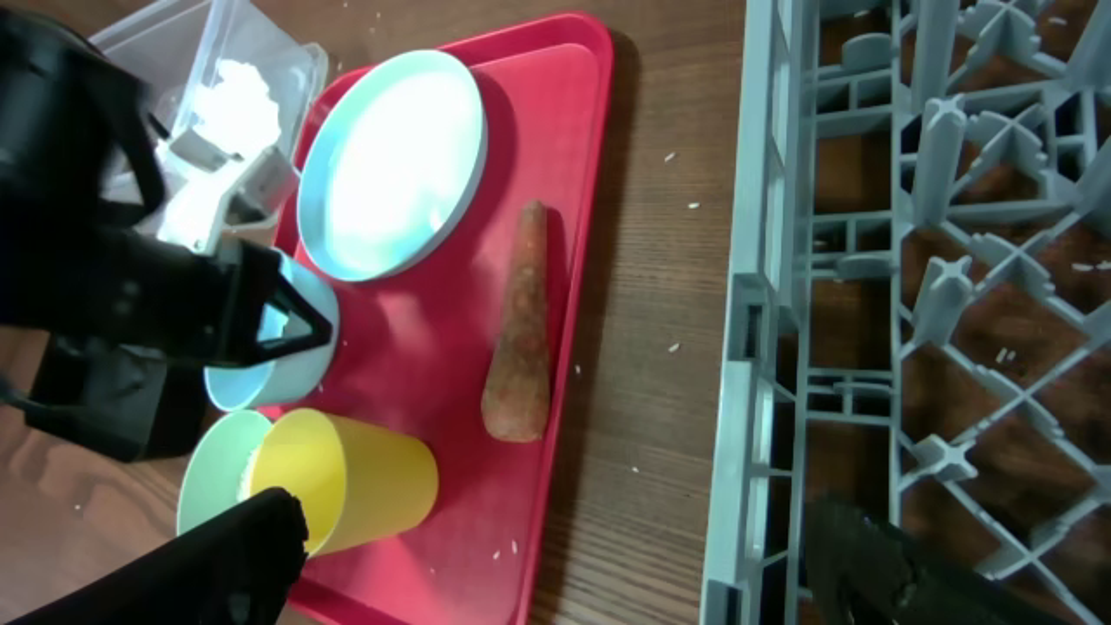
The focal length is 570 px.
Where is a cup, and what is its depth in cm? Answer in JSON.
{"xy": [353, 467], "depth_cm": 27.5}
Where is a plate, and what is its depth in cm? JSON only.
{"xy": [394, 162], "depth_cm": 43.7}
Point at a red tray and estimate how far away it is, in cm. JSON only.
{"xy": [445, 573], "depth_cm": 32.4}
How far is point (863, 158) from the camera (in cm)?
26.7
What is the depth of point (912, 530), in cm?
22.4
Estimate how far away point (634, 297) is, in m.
0.312
